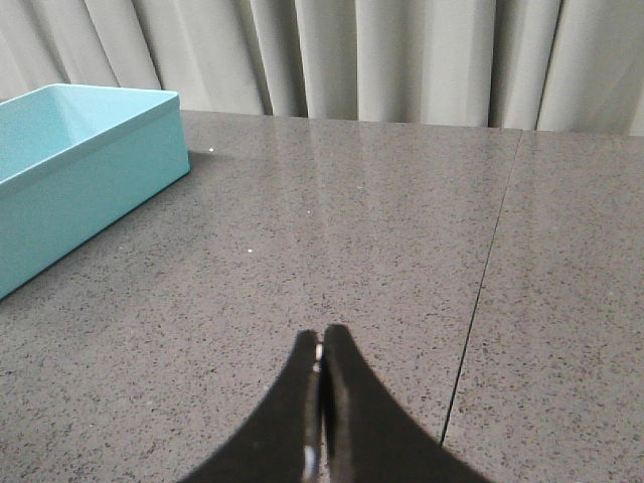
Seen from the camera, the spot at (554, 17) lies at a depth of 0.576 m.
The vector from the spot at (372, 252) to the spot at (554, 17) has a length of 0.363 m.
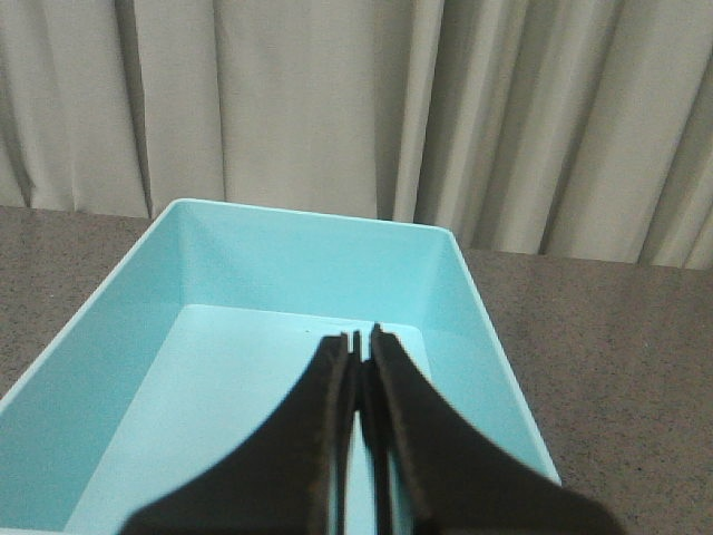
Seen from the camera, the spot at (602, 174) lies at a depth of 0.685 m.
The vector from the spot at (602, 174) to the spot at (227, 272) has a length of 0.477 m.
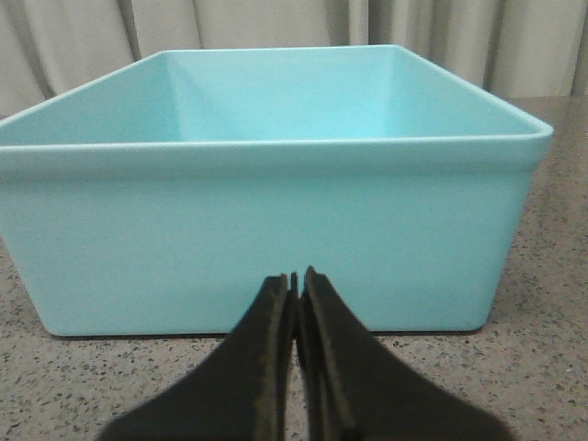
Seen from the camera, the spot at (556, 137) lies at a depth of 0.494 m.
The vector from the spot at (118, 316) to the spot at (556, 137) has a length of 0.478 m.
